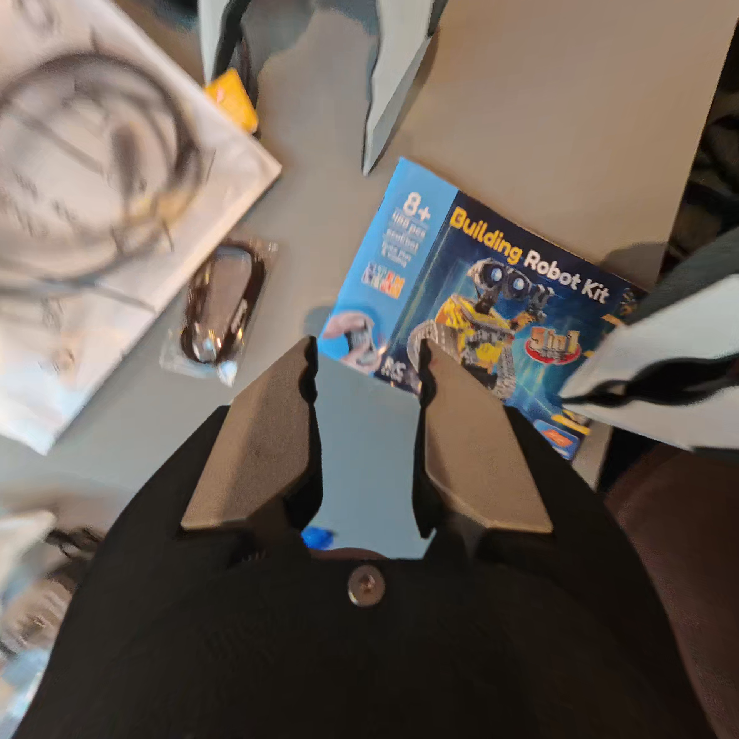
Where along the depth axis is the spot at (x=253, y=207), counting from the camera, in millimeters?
189 millimeters.

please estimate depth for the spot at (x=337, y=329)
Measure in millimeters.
192 millimeters.

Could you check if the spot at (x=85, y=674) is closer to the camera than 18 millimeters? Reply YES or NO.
NO.

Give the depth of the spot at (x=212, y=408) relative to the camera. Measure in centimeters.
20 centimeters.

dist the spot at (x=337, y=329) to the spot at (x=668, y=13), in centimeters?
29 centimeters.

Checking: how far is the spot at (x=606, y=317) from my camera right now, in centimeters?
20 centimeters.

